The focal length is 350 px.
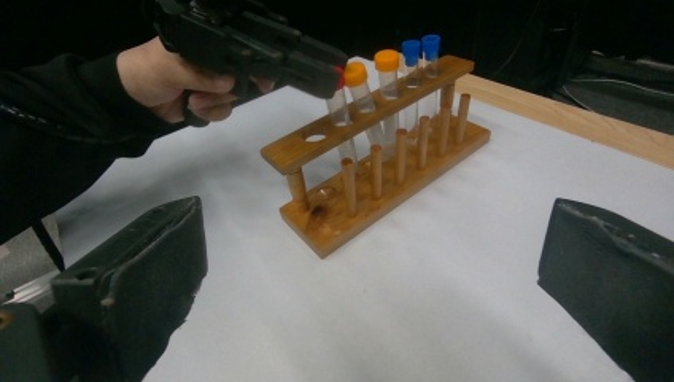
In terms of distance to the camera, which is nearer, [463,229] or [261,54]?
[261,54]

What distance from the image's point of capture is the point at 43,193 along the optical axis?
0.29m

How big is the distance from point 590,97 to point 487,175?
1631 millimetres

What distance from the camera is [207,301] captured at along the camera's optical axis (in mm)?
278

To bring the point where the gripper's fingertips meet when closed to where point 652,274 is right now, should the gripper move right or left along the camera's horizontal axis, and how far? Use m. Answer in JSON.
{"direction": "right", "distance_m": 0.047}

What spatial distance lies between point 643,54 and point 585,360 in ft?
7.00

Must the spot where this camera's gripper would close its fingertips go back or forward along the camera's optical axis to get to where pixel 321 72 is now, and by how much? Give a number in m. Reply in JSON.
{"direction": "forward", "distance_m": 0.132}

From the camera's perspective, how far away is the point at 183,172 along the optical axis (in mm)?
417

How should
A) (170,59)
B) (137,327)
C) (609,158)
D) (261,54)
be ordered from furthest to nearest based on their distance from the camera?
(609,158), (170,59), (261,54), (137,327)

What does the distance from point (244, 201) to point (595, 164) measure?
14.18 inches

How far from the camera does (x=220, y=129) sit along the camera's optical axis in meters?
0.49

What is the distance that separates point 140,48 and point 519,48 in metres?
1.49

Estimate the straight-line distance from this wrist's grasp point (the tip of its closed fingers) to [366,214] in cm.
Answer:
20.0

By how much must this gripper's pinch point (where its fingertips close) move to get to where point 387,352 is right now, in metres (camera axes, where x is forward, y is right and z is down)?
(0.120, 0.025, 0.103)

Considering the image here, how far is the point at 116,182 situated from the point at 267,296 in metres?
0.27

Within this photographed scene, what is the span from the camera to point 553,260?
0.274 feet

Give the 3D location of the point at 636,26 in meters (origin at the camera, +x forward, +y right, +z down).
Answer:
(1.632, 1.425, -0.779)

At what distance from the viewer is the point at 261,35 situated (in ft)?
0.89

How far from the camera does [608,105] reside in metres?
1.50

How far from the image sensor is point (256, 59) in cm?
23.5

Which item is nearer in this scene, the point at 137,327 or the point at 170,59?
the point at 137,327

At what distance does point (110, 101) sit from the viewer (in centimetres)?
28.0

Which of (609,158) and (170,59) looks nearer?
(170,59)

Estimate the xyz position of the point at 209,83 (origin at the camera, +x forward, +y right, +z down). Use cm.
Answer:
(26.3, -9.7, -8.2)

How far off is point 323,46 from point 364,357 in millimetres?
232

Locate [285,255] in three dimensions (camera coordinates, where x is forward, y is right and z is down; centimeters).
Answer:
(30.5, -4.5, 5.7)

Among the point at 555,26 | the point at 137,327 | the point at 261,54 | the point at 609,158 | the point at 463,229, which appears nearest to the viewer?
the point at 137,327
